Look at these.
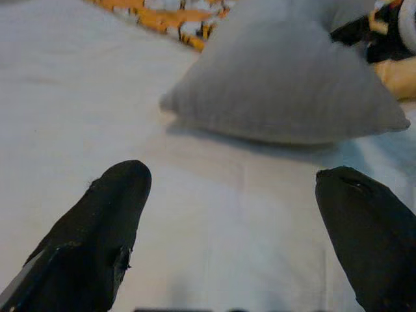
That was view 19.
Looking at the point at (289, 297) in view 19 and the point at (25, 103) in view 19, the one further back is the point at (25, 103) in view 19.
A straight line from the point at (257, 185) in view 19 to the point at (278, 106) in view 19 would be 95 mm long.
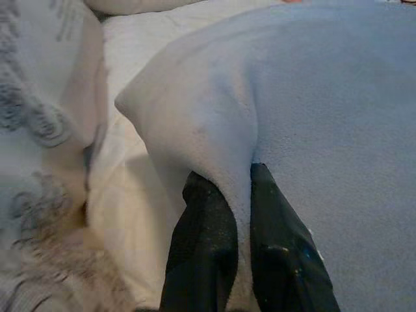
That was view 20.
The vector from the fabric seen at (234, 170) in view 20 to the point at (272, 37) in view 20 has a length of 101 mm.
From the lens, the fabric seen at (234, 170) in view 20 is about 73 mm away.
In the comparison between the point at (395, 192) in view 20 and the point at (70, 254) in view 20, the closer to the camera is the point at (395, 192) in view 20.
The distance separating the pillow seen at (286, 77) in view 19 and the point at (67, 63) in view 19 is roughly 478 mm.
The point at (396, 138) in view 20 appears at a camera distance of 112 mm.
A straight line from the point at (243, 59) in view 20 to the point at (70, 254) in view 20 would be 252 mm long.
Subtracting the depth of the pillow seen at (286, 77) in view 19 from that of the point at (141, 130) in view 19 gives 121 mm.
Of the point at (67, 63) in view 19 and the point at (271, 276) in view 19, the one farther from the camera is the point at (67, 63) in view 19.
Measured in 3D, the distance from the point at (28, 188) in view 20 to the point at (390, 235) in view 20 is 273 mm.
